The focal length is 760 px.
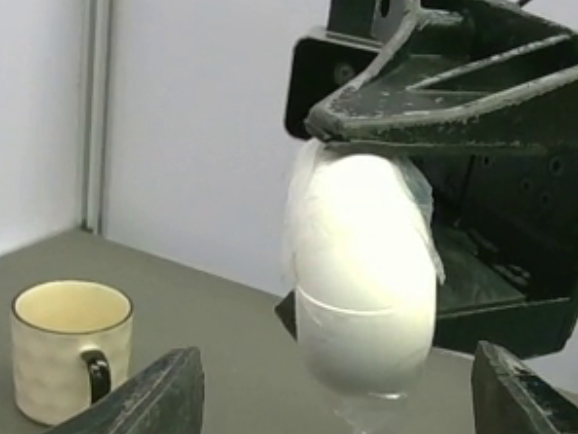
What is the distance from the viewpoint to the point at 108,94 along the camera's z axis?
96.6 cm

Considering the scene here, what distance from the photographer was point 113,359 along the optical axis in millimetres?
567

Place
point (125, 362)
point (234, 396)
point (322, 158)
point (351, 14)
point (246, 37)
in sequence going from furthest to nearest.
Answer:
1. point (246, 37)
2. point (234, 396)
3. point (125, 362)
4. point (351, 14)
5. point (322, 158)

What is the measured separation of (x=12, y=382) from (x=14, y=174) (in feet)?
1.077

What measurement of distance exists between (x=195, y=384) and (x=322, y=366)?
0.027 meters

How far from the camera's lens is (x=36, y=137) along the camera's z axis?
906 mm

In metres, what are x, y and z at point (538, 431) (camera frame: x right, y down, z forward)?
(0.033, 0.029, 0.098)

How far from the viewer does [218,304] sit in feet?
2.672

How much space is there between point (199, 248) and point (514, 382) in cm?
85.8

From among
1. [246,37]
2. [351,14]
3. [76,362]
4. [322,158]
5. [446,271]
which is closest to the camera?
[322,158]

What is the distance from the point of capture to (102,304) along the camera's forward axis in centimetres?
60.4

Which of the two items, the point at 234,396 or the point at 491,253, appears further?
the point at 234,396

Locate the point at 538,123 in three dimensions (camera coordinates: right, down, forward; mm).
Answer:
(54, -20, 164)

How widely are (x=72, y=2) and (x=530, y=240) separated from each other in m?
0.810

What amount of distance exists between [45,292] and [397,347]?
51.9cm

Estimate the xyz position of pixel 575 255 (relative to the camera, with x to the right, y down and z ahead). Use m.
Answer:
(0.075, 0.010, 0.196)

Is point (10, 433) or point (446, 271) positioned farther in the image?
point (10, 433)

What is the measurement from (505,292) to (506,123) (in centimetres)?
5.3

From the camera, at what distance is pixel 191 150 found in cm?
93.7

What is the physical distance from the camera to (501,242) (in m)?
0.219

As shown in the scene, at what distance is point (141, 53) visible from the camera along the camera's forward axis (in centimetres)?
93.6

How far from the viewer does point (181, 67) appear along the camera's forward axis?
0.915m

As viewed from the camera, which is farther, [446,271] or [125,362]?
[125,362]
